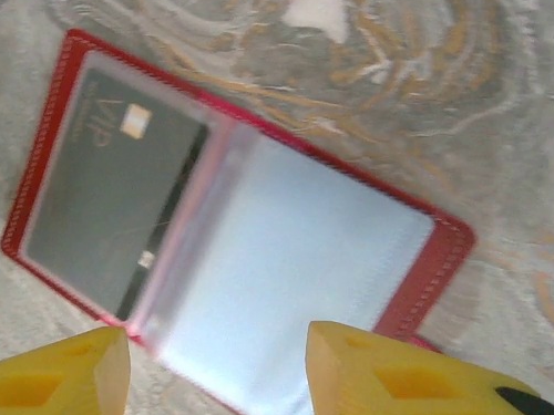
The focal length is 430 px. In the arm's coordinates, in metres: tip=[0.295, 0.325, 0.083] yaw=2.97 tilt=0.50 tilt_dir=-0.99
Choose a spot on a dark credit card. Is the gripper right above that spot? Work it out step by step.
Dark credit card: pixel (110, 205)
Going straight down, the gripper lands at: (281, 263)
Error right in the picture ~ -0.070 m
Error up in the picture ~ 0.019 m
Picture right, in the arm's axes = (cos(yaw), sin(yaw)) = (cos(2.97), sin(2.97)) = (-0.985, 0.171)
Picture up, in the arm's axes = (-sin(yaw), cos(yaw)) = (-0.171, -0.985)
Move = error right * picture right + error up * picture up = -0.070 * (-0.985, 0.171) + 0.019 * (-0.171, -0.985) = (0.066, -0.031) m
Target = tip + move = (0.295, 0.325) + (0.066, -0.031) = (0.361, 0.294) m
Distance to move = sqrt(0.066**2 + (-0.031)**2) = 0.073 m
Lined up (within 0.02 m)? 0.073 >= 0.02, so no
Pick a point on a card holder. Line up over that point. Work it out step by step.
Card holder: pixel (439, 247)
Going straight down, the gripper lands at: (281, 263)
Error right in the picture ~ 0.050 m
Error up in the picture ~ 0.009 m
Picture right, in the arm's axes = (cos(yaw), sin(yaw)) = (cos(2.97), sin(2.97)) = (-0.985, 0.171)
Picture up, in the arm's axes = (-sin(yaw), cos(yaw)) = (-0.171, -0.985)
Move = error right * picture right + error up * picture up = 0.050 * (-0.985, 0.171) + 0.009 * (-0.171, -0.985) = (-0.051, 0.000) m
Target = tip + move = (0.295, 0.325) + (-0.051, 0.000) = (0.244, 0.325) m
Distance to move = sqrt((-0.051)**2 + 0.000**2) = 0.051 m
Lined up to begin with (within 0.02 m)? 0.051 >= 0.02, so no
